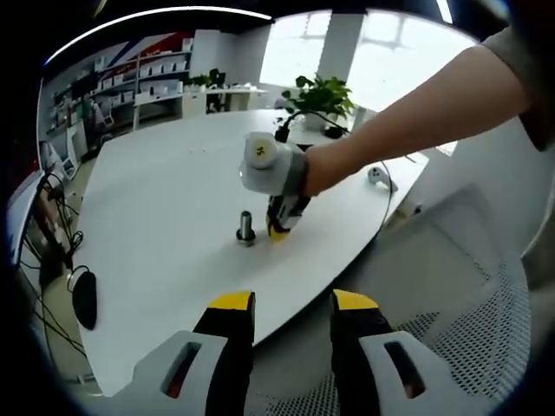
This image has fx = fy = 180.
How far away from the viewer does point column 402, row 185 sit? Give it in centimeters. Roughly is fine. 70 cm
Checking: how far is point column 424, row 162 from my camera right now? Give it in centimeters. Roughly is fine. 125 cm
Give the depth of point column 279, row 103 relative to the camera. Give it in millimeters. 3073 mm
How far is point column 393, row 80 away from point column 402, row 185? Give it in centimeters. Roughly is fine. 280 cm
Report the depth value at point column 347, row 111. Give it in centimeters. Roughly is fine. 103 cm
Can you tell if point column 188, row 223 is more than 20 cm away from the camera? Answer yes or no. Yes
